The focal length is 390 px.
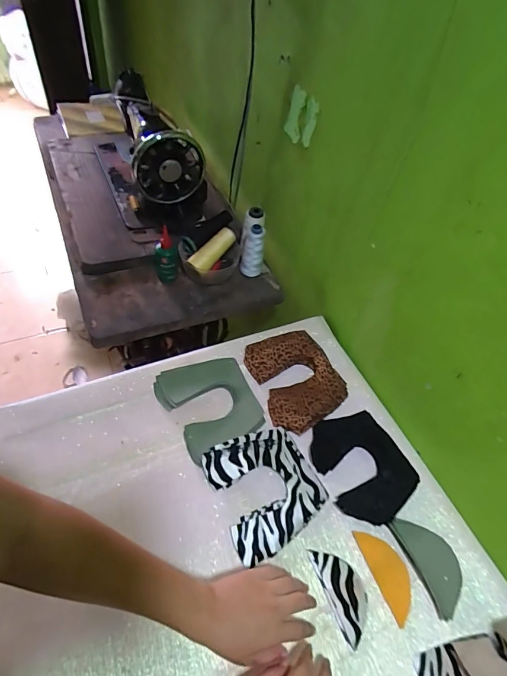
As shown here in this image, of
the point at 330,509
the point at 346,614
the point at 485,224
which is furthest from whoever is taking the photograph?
the point at 330,509

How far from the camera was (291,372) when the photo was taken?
681 mm

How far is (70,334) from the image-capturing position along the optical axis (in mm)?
1546

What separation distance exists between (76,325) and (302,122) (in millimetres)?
1195

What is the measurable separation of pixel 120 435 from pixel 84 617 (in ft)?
0.727

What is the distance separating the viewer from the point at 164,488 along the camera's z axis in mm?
555

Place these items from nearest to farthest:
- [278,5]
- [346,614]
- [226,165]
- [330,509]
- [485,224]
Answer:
[485,224]
[346,614]
[330,509]
[278,5]
[226,165]

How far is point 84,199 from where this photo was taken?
89.1 cm

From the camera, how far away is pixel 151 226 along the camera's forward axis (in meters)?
0.855

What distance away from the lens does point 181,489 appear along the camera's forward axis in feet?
1.825

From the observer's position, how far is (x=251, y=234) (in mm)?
761

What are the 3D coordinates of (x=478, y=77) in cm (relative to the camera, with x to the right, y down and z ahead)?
(22.5, -26.0, 39.3)

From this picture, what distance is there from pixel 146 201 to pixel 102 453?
537 mm

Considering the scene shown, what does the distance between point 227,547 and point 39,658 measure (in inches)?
8.99

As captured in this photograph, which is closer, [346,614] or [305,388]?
[346,614]

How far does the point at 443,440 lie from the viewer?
58.1cm

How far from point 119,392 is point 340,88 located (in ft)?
1.890

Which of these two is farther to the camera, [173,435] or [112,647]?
[173,435]

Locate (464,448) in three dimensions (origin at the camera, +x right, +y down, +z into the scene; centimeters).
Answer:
(29.3, 15.5, 54.9)

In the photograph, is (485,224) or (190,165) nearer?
(485,224)

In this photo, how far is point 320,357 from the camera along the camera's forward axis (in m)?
0.689

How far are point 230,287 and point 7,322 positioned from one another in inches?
45.65

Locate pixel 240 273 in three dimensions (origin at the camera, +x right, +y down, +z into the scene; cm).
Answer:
(-2.7, -13.5, 83.1)
